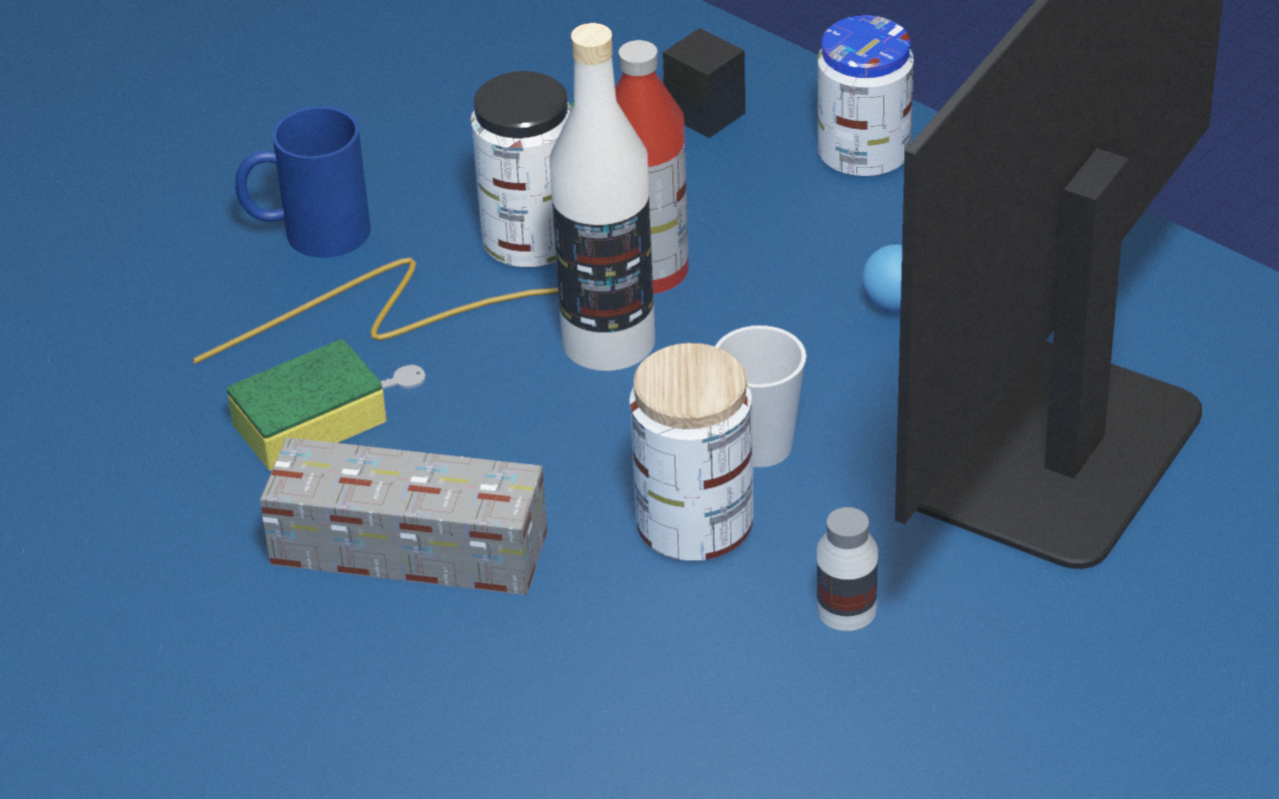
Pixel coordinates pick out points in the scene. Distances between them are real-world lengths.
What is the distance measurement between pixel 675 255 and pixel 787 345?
203 millimetres

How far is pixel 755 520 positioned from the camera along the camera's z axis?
7.742 feet

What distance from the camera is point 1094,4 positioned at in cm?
212.9

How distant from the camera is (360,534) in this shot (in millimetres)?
2300

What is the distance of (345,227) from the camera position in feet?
8.532

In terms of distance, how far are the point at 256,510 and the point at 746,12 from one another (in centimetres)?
180.9

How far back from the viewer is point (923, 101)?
152.91 inches

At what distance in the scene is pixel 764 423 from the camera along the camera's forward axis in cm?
236.6

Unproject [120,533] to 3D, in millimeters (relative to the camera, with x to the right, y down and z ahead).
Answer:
(-397, 103, 2374)

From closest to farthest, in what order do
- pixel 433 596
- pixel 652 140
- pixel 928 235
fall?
pixel 928 235 < pixel 433 596 < pixel 652 140

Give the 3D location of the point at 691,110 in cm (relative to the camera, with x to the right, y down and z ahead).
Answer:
(4.6, -25.3, 271.5)

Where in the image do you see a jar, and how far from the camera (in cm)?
(692, 451), 224.8 cm

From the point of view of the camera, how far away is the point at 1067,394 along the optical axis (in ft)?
7.600

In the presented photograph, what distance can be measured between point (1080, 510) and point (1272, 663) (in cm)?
19.6

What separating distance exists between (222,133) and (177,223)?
0.129 metres

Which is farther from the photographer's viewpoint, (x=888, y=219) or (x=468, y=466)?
(x=888, y=219)

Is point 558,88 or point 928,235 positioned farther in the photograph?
point 558,88

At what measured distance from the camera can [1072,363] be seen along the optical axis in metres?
2.294

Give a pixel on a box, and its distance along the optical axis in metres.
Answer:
[405, 515], 2.278 metres
